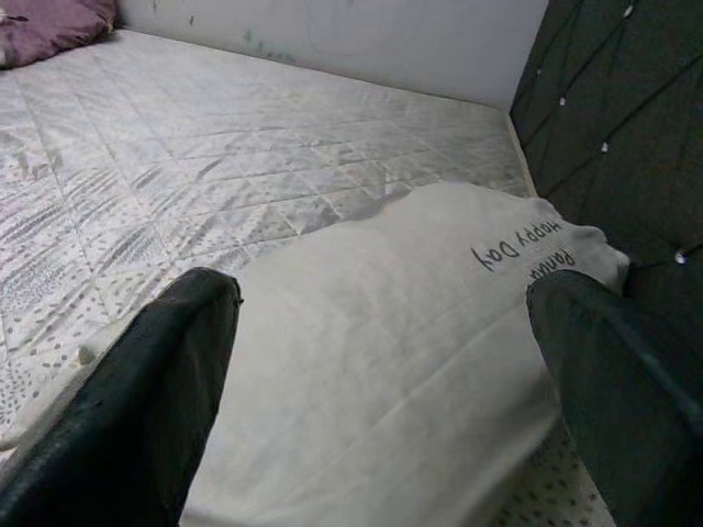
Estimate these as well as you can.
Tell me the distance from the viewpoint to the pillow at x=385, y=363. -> About 329 mm
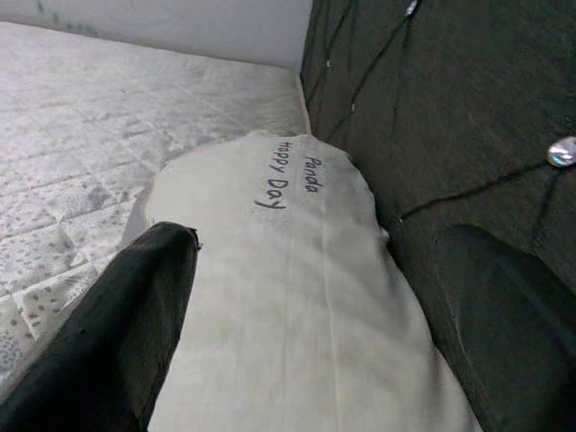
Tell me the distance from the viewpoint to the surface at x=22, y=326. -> About 423 mm
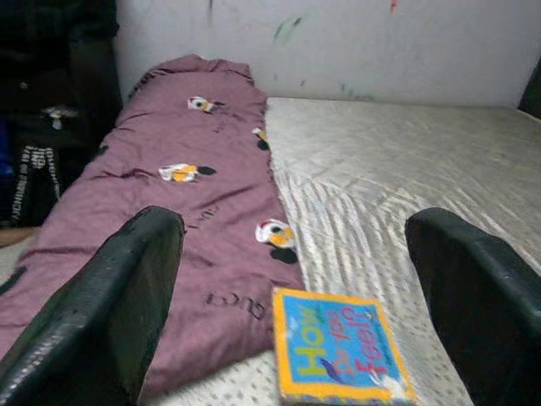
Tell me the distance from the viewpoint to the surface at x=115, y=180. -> About 816 mm
